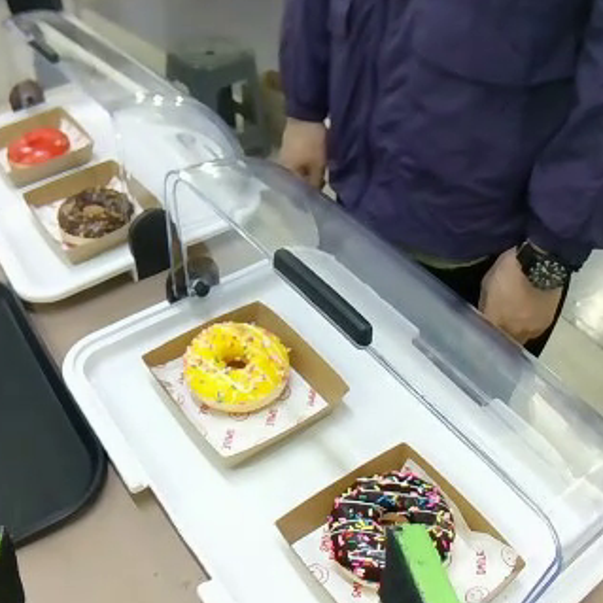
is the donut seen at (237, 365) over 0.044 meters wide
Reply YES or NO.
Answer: YES
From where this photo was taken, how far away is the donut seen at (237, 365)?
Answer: around 605 millimeters
